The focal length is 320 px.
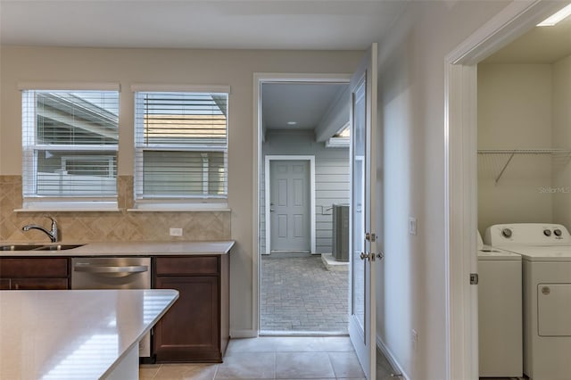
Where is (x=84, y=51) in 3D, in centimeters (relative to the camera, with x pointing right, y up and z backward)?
(-192, 132, -304)

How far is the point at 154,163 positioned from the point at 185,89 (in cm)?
78

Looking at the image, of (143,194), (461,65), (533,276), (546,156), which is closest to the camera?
(461,65)

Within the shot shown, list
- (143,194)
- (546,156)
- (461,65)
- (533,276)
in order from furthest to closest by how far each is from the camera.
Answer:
(143,194), (546,156), (533,276), (461,65)

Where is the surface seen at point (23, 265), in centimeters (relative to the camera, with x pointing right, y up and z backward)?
(-205, -59, -250)

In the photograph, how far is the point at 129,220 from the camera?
306 centimetres

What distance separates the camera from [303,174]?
7336mm

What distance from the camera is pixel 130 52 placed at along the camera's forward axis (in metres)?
3.05

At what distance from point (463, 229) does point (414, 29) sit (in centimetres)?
138

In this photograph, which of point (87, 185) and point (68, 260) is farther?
point (87, 185)

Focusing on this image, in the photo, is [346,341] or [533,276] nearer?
[533,276]

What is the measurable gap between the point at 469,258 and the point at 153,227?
8.62 feet

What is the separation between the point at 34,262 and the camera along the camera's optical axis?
250 cm

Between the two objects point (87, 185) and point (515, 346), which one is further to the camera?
point (87, 185)

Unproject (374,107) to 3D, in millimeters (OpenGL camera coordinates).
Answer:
(614, 571, -2209)

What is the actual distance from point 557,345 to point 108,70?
428 centimetres

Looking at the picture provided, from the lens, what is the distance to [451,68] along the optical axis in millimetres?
1667

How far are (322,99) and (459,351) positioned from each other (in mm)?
3698

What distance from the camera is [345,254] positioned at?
20.1 ft

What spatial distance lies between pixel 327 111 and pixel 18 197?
163 inches

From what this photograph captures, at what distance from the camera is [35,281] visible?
251 cm

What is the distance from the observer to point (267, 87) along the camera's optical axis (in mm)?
4059

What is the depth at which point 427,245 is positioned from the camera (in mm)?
1959
